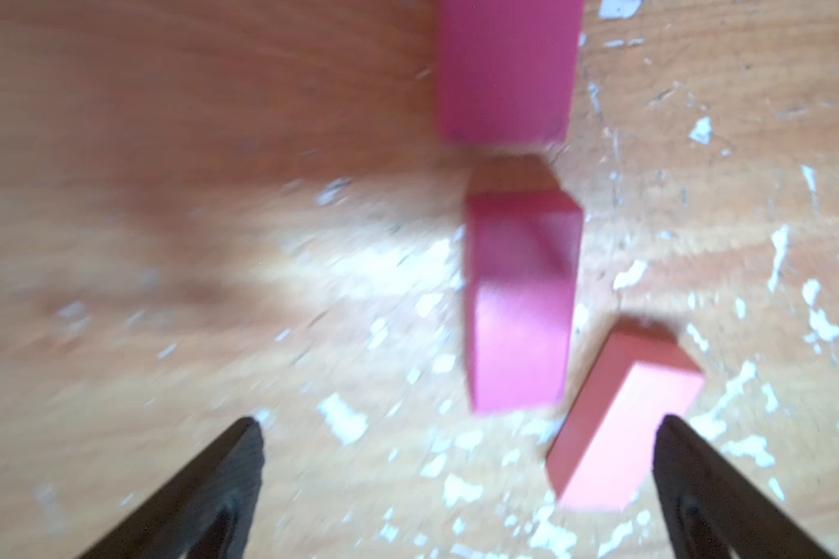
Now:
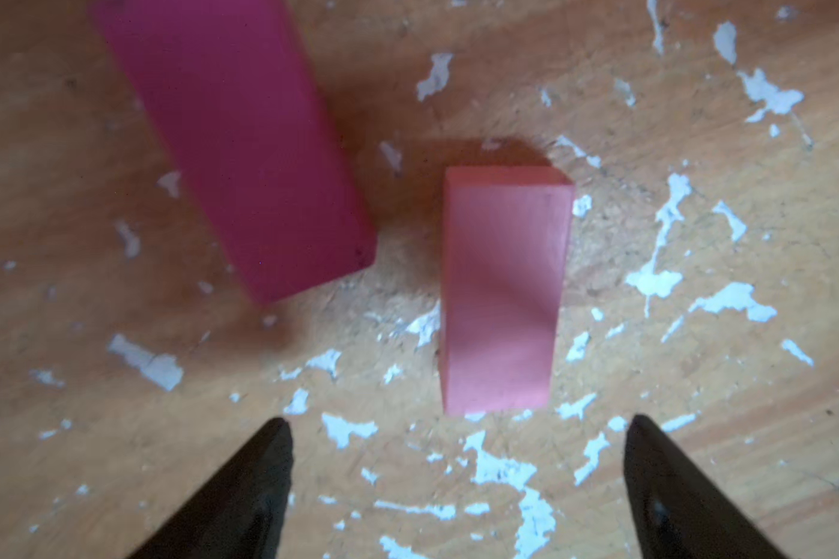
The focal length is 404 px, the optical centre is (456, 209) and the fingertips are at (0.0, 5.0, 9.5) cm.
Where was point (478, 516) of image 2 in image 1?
out of view
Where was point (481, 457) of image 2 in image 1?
[542, 526]
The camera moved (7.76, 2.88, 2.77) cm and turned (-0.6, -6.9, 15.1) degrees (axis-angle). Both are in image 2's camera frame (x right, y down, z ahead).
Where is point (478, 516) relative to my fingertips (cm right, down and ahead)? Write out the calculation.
Same point in image 1: out of view, so can't triangulate
Estimated depth ~ 14.2 cm
Right of the camera ~ 0.8 cm
Down from the camera ~ 10.1 cm
From the fingertips = (right, down, depth) - fingertips = (0.8, 10.1, 14.2) - (0.0, 5.0, 9.5) = (0.8, 5.1, 4.7) cm
Between the fingers? no
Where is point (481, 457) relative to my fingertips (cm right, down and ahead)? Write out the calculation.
Same point in image 1: (542, 526)
Lens distortion: small
With the camera's turn undone = (542, 526) rotated by (0.6, 6.9, -15.1) degrees = (677, 493)
Disparity in x = 677 - 481 = 196 px
Pixels from centre = 677 - 456 = 221 px
Depth = (focal length * move right - pixels from centre * move ahead) / disparity = (404 * 7.76 - 221 * 2.77) / 196 = (3135.04 - 612.17) / 196 = 2522.87 / 196 = 12.9 cm
Right of the camera ~ 0.8 cm
Down from the camera ~ 7.4 cm
From the fingertips = (right, down, depth) - fingertips = (0.8, 7.4, 12.9) - (0.0, 5.0, 9.5) = (0.8, 2.4, 3.4) cm
Between the fingers? no
